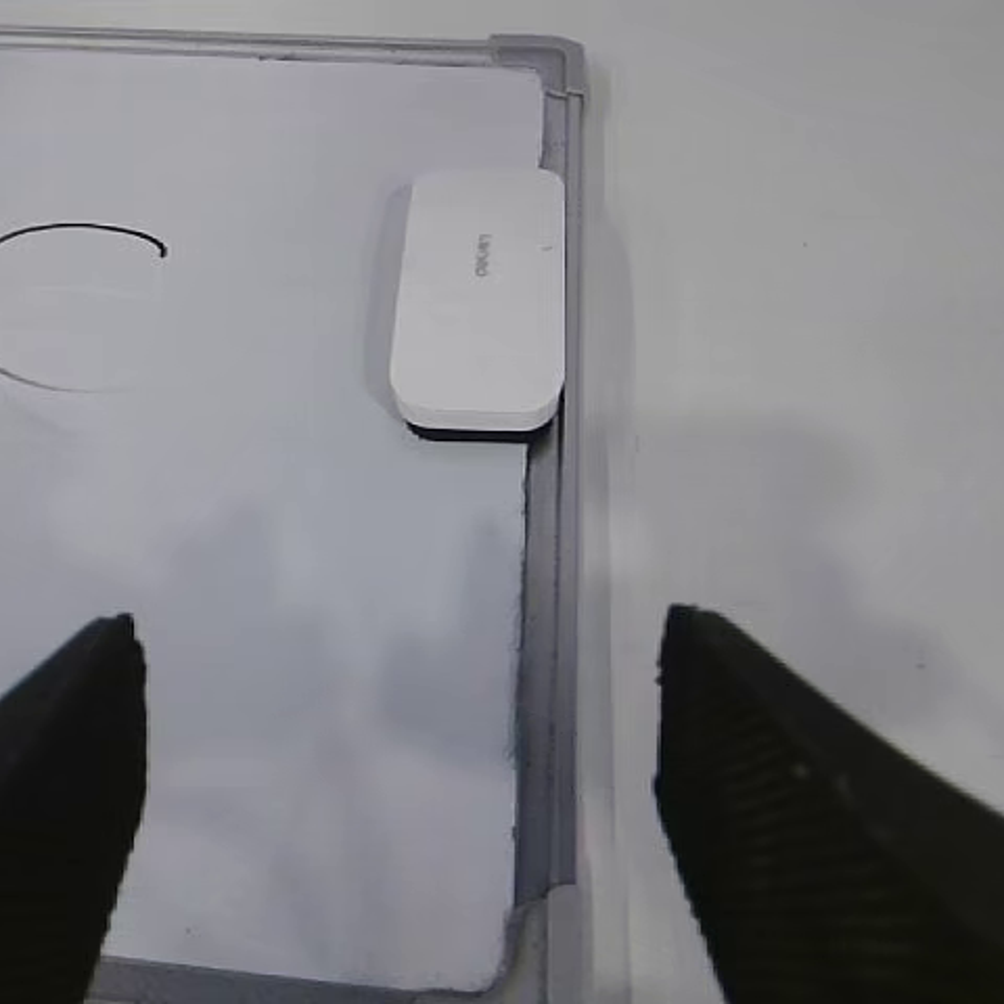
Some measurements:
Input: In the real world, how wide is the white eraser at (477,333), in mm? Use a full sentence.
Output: The white eraser at (477,333) has a width of 64 millimeters.
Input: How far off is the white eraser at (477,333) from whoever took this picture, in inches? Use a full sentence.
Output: The z-distance from the camera to the white eraser at (477,333) is 15.1 inches.
